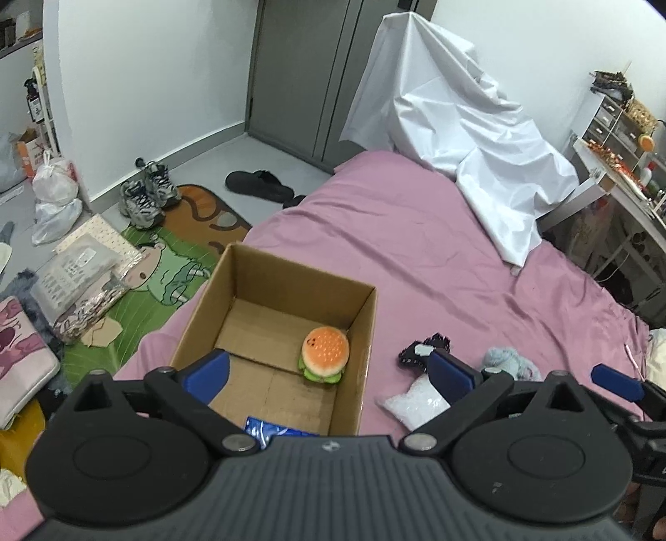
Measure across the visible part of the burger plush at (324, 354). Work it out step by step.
Real size: about 6.1 cm
Opposite edges: (319, 383), (330, 326)
Size in the image = sqrt((330 - 319)^2 + (383 - 326)^2) = 58 px
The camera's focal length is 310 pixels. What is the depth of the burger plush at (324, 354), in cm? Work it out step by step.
Distance = focal length * real size / size in the image = 310 * 6.1 / 58 = 32.6 cm
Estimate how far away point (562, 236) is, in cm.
86.3
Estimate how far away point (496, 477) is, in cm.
4.4
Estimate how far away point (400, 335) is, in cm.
37.3
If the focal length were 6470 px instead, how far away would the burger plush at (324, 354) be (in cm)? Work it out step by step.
Distance = focal length * real size / size in the image = 6470 * 6.1 / 58 = 680.5 cm
